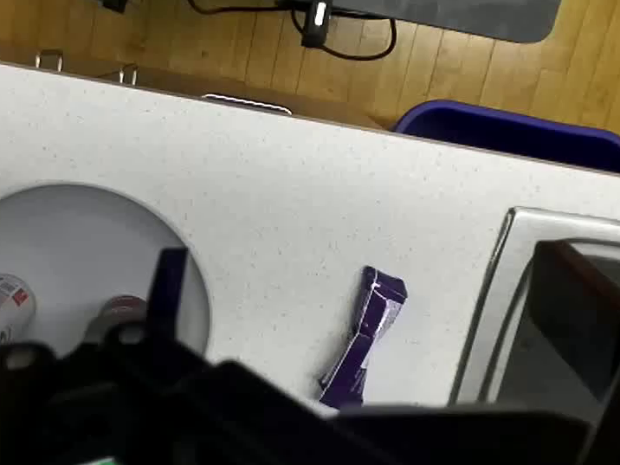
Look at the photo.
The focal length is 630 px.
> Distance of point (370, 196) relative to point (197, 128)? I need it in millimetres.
Approximately 173 mm
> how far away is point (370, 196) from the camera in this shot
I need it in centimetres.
Approximately 60.1 cm
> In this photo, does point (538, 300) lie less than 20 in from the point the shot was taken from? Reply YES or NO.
YES
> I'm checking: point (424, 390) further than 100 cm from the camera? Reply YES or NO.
NO
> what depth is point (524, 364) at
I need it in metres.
Approximately 0.658 m
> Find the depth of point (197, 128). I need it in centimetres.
Approximately 56.7 cm
